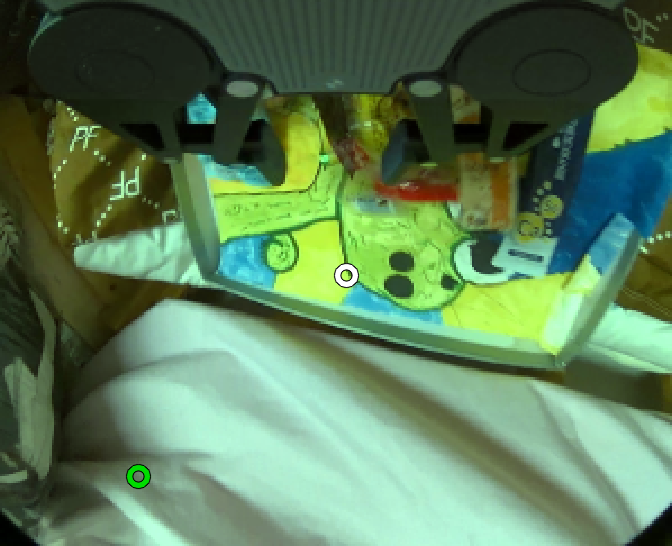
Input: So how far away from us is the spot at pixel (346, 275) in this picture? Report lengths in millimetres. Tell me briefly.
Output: Looks like 261 mm.
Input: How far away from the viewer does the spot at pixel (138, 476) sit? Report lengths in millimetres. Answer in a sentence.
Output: I'd say 212 mm.
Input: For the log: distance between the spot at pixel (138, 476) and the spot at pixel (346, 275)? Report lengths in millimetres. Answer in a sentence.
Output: They're about 305 mm apart.
